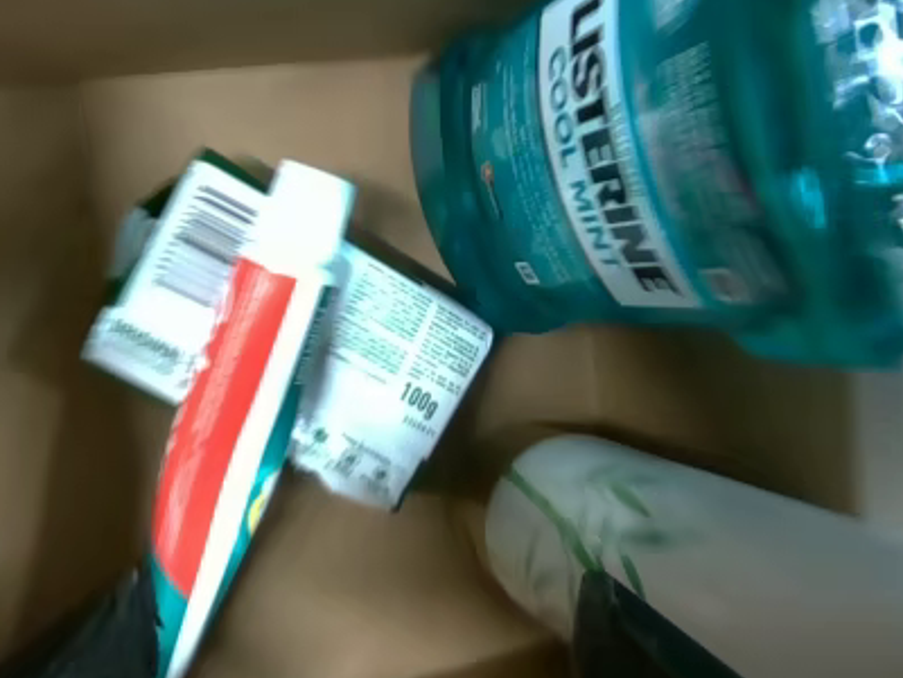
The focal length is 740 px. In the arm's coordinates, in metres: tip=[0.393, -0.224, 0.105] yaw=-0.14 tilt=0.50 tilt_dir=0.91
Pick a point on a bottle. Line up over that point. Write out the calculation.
Bottle: at (752, 145)
Going straight down, the gripper lands at: (260, 456)
Error right in the picture ≈ 0.047 m
Error up in the picture ≈ 0.060 m
Picture right, in the arm's axes = (cos(yaw), sin(yaw)) = (cos(-0.14), sin(-0.14)) = (0.990, -0.140)
Picture up, in the arm's axes = (-sin(yaw), cos(yaw)) = (0.140, 0.990)
Move = error right × picture right + error up × picture up = 0.047 × (0.990, -0.140) + 0.060 × (0.140, 0.990) = (0.055, 0.053) m
New position = tip + move = (0.393, -0.224) + (0.055, 0.053) = (0.448, -0.171) m
Length of the move = √(0.055² + 0.053²) = 0.076 m
Lined up before moving (within 0.02 m)? 0.076 ≥ 0.02, so no
